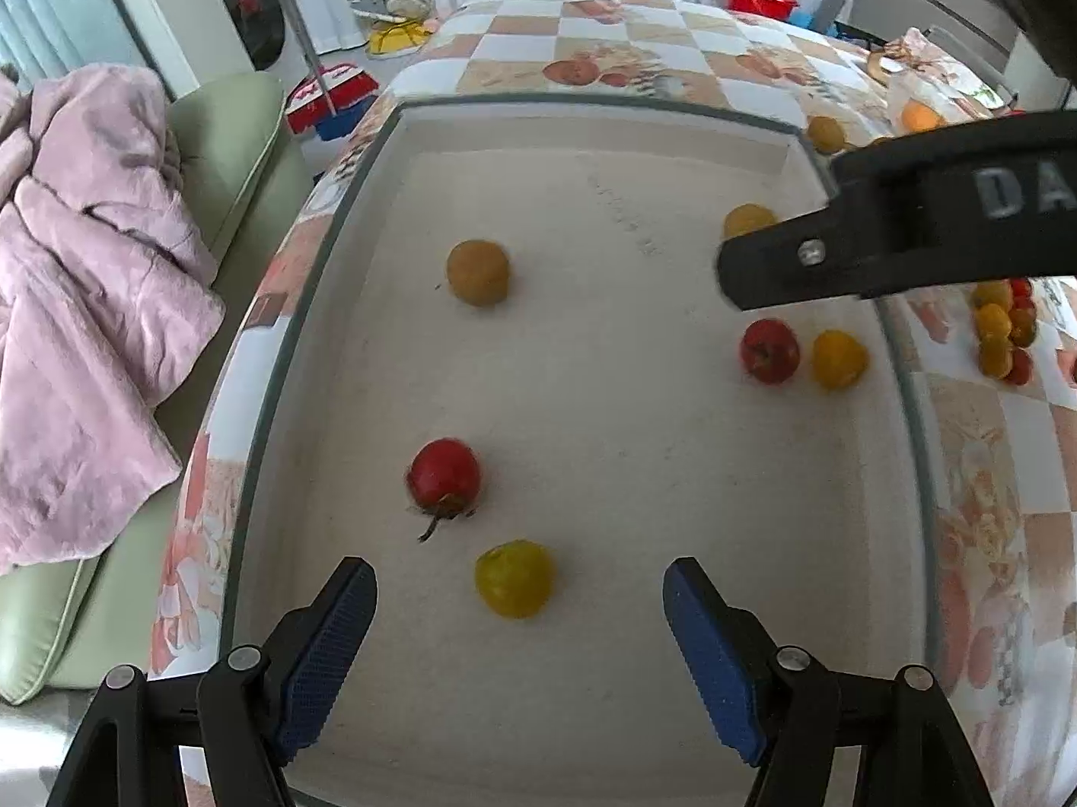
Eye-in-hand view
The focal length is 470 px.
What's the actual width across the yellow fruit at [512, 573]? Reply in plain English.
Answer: I'd put it at 0.8 in.
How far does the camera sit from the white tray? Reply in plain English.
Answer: It's about 6.2 in away.
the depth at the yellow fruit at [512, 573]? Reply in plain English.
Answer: 4.8 in.
